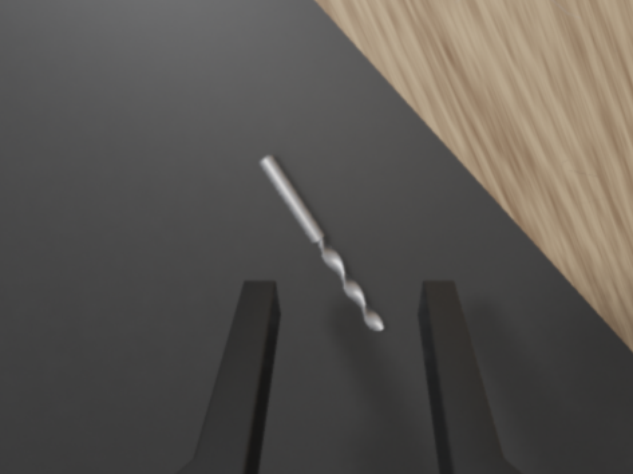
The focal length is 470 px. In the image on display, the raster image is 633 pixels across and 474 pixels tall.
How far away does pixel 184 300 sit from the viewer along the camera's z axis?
0.599ft

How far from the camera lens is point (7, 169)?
0.173 metres

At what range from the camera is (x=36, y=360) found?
19.6cm

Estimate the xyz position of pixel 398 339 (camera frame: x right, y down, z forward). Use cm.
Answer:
(3.2, 4.0, 18.0)

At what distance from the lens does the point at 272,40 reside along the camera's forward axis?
152 mm

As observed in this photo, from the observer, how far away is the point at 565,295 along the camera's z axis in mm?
169

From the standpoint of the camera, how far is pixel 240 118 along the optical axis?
16.0 centimetres

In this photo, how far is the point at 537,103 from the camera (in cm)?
15.1

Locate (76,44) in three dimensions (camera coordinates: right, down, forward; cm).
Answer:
(-7.7, -6.2, 15.8)

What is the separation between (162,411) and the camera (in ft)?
0.653

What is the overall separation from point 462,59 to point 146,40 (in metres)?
0.102

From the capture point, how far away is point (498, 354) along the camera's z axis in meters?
0.179

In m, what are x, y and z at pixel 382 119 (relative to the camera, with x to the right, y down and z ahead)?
(0.022, -0.039, 0.156)

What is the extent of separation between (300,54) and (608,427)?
0.628 feet
